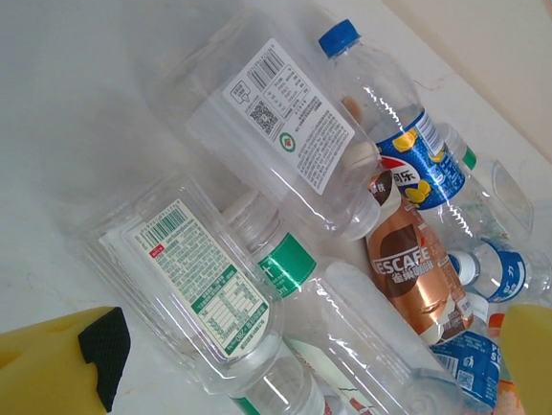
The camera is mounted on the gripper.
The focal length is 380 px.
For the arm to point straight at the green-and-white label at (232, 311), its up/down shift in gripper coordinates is 0.057 m down.
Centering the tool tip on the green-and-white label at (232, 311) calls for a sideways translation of 0.036 m left.
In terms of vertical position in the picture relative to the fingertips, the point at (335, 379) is further down.
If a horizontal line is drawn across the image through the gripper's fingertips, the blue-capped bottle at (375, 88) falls above it.
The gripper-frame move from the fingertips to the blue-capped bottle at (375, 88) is 0.052 m right, 0.010 m up and 0.239 m forward.
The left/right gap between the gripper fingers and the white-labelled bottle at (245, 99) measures 0.037 m left.
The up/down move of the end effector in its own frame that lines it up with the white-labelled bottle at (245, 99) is 0.024 m up.
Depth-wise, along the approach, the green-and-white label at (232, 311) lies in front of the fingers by 0.062 m.
